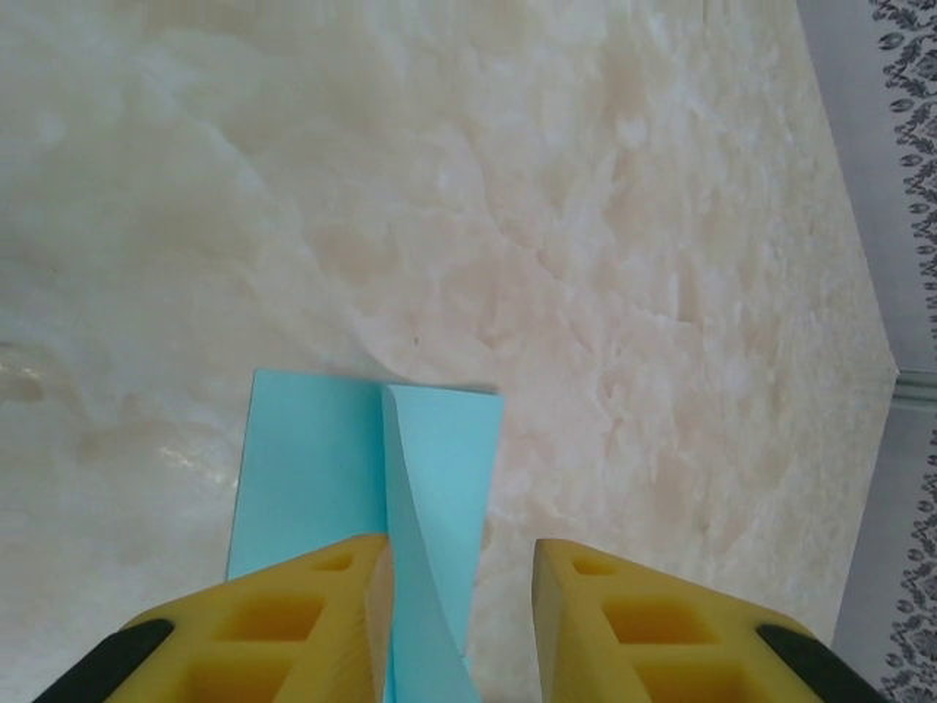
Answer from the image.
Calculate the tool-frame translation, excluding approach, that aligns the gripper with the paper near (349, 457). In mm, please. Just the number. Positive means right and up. (-36, -38)
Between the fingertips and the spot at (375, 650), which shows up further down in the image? the spot at (375, 650)
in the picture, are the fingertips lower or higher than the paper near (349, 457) lower
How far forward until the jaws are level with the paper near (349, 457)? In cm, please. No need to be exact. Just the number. 8
